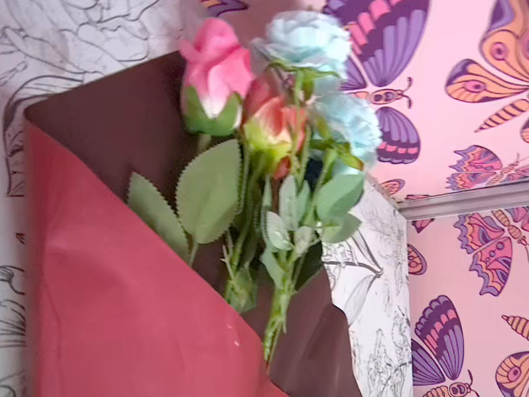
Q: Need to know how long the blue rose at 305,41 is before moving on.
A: close to 5.9cm
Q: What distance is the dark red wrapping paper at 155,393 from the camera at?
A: About 21.3cm from the camera.
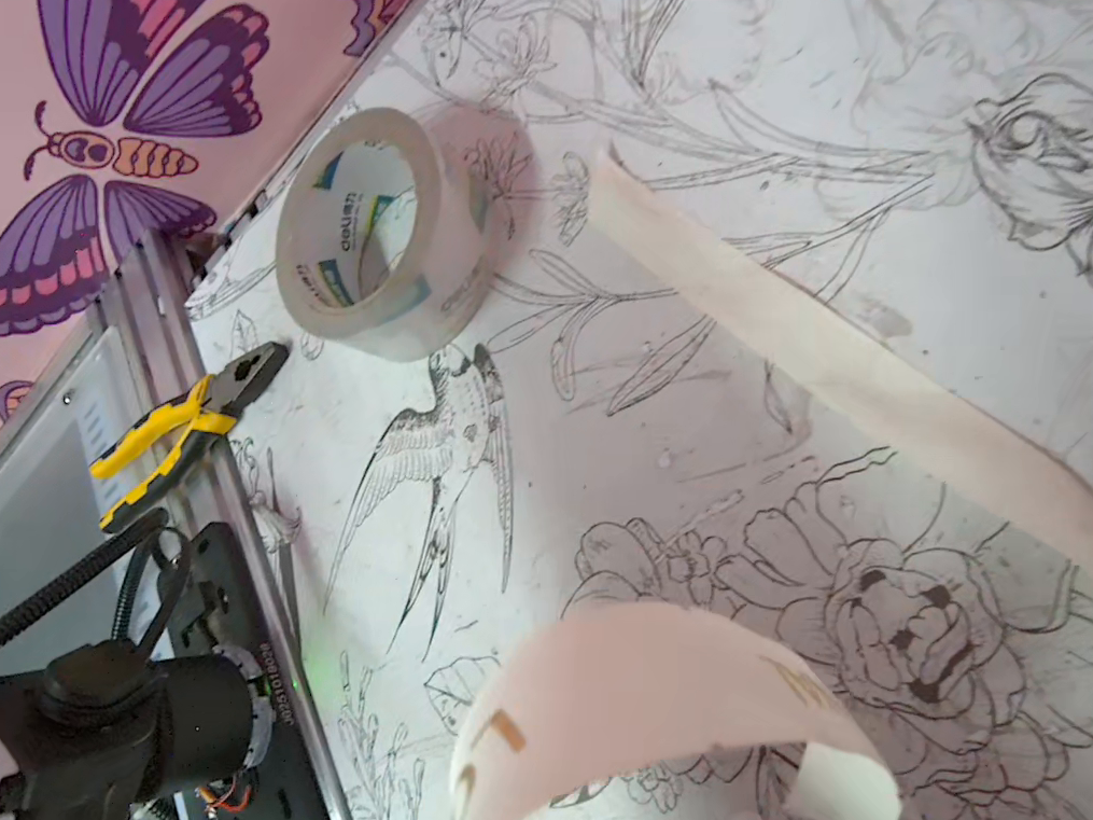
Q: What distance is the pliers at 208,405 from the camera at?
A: About 43.8cm from the camera.
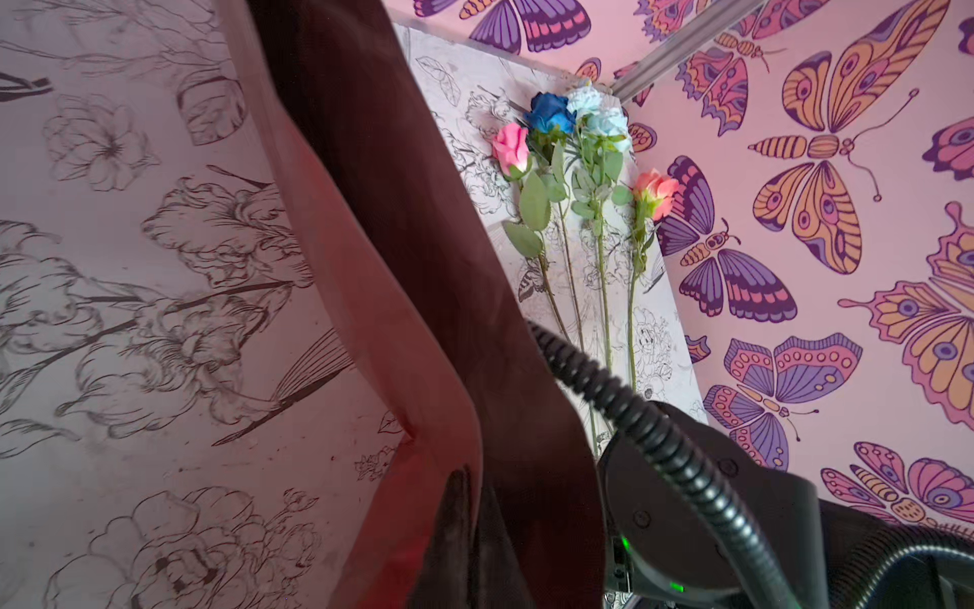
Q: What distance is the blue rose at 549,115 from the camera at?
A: About 46.0cm from the camera.
